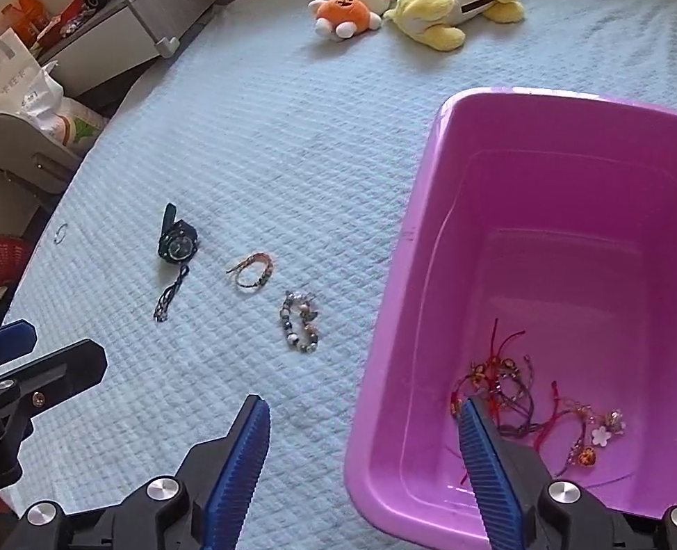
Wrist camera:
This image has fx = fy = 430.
### Camera-to-surface at <359, 21> range? Answer in a sentence.
The distance between the camera and the surface at <359, 21> comes out to 29.7 inches.

### Which object, the surface at <662, 508> or the surface at <5, 223>, has more distance to the camera? Answer in a sentence.
From the camera's viewpoint, the farther of the surface at <662, 508> and the surface at <5, 223> is the surface at <5, 223>.

### The surface at <220, 76> is how far from the camera? Answer in a sentence.
Along the camera's viewing axis, the surface at <220, 76> is 35.4 inches out.

### does the surface at <145, 83> exceed 20 inches in distance from the camera
Yes

